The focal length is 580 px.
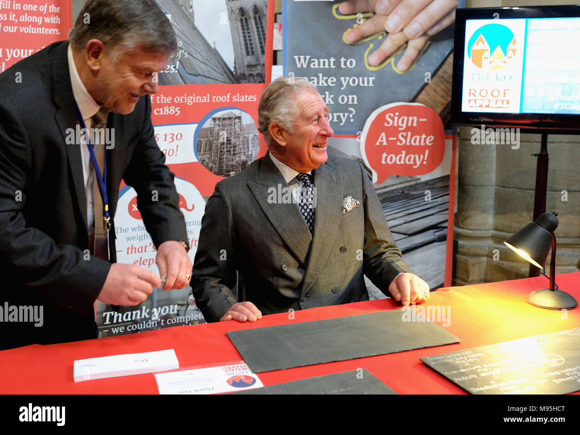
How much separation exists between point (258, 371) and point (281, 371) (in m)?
0.07

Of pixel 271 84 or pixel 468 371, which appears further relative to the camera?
pixel 271 84

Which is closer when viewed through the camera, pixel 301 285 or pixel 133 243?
pixel 301 285

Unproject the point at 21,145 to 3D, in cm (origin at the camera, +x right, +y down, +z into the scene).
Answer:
(-81, -22, 177)

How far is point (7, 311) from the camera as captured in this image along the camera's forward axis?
1.88 meters

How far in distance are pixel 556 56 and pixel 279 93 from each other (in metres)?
2.15

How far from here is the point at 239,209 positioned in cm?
261

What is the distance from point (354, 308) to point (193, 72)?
95.1 inches

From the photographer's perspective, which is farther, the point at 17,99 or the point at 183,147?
the point at 183,147

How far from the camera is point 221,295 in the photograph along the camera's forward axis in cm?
243

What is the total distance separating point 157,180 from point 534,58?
280cm

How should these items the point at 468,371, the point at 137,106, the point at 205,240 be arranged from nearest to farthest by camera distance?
the point at 468,371, the point at 137,106, the point at 205,240

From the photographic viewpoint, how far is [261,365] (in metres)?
1.66

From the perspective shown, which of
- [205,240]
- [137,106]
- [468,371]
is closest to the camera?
[468,371]

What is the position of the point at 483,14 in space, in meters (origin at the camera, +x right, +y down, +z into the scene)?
(1.28, -1.34, 3.85)

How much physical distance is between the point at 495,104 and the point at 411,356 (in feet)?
9.00

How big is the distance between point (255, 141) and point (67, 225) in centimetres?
241

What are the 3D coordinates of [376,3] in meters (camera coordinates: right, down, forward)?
(0.62, -1.53, 4.16)

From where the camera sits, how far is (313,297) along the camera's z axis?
2570mm

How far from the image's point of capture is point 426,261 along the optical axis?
4543 mm

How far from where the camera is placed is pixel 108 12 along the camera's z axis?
5.89 ft

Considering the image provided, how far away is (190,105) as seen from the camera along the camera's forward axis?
158 inches

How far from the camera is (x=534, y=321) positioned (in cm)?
203
